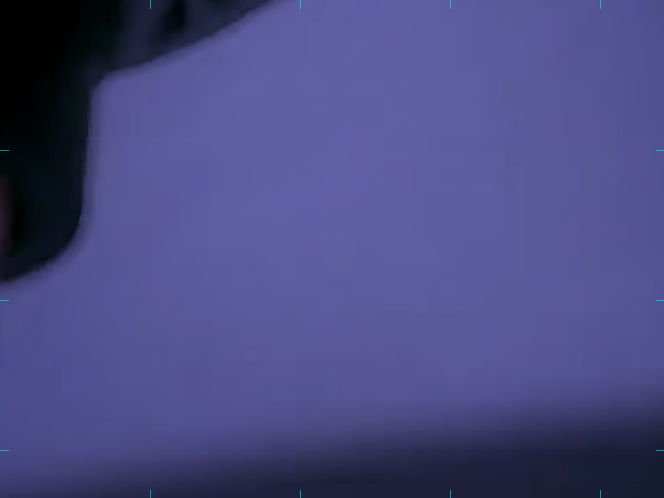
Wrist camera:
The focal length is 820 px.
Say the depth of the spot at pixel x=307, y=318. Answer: 332 mm or so.
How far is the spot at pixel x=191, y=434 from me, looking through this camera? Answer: The spot at pixel x=191, y=434 sits about 304 mm away.
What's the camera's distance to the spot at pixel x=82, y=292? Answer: Approximately 348 mm.
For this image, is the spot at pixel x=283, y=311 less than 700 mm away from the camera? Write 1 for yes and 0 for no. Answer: 1
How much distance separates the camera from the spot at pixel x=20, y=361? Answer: About 329 mm.
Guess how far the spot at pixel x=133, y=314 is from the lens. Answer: Roughly 339 mm from the viewpoint.
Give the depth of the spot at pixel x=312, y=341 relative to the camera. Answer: 325 mm, roughly.
